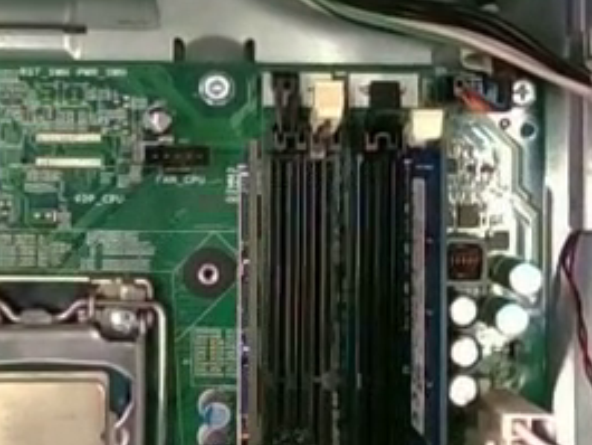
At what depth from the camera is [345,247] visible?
208mm

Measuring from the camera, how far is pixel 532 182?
0.720 ft

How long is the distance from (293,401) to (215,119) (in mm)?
67

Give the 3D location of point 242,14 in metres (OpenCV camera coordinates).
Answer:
(-0.013, -0.051, 0.216)

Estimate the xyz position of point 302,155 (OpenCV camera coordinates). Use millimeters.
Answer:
(1, -16, 205)

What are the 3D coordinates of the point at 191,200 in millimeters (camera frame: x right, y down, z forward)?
(-25, -5, 208)

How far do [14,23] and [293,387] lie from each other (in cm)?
10.8

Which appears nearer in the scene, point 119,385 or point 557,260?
point 119,385

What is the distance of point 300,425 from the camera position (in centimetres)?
20.9

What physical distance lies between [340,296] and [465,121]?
51 mm

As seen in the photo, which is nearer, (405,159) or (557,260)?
(405,159)

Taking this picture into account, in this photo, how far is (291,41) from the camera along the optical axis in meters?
0.218

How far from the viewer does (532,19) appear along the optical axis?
227mm

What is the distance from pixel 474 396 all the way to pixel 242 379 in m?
0.053

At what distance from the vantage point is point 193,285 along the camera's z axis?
0.685 feet

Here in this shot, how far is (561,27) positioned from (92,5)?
4.69 inches

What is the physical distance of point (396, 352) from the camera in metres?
0.209

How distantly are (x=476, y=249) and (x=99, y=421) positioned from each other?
0.310ft

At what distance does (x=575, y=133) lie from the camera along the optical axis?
0.227 meters

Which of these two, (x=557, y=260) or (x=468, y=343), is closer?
(x=468, y=343)

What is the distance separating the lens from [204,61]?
0.207m
